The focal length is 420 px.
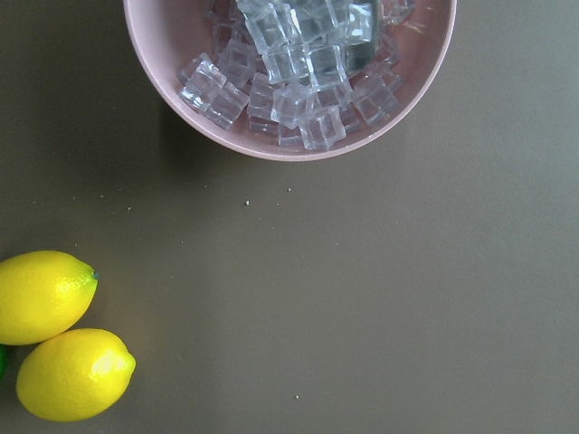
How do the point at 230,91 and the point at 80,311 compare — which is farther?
the point at 80,311

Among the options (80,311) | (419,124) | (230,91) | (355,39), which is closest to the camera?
(355,39)

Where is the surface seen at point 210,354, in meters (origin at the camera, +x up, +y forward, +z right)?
(-0.122, 0.367, -0.070)

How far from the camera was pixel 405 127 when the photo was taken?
35.9 cm

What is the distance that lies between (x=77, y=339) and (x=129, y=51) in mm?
233

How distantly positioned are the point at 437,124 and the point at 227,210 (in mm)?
195

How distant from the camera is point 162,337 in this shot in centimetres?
36.4

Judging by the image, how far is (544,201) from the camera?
0.371 meters

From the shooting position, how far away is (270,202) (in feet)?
1.177

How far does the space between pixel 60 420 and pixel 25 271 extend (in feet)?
0.377

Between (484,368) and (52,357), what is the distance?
36.2 cm

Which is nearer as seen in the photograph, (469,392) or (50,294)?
(50,294)

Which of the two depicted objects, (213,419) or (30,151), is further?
(213,419)

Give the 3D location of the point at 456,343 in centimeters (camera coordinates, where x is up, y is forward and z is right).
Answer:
(-11.5, 37.7, 15.0)

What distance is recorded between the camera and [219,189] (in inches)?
14.00

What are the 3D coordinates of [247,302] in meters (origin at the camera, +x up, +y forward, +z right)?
(-0.076, 0.365, -0.038)

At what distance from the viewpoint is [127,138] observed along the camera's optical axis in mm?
348

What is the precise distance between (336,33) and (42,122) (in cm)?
24.8

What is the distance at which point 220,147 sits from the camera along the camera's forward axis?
35.3 centimetres

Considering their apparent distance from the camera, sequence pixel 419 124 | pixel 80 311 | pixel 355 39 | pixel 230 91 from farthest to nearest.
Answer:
pixel 419 124 → pixel 80 311 → pixel 230 91 → pixel 355 39

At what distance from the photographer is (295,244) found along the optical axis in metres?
0.363

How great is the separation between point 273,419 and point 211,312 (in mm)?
113

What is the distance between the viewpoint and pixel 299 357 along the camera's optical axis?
1.219 ft
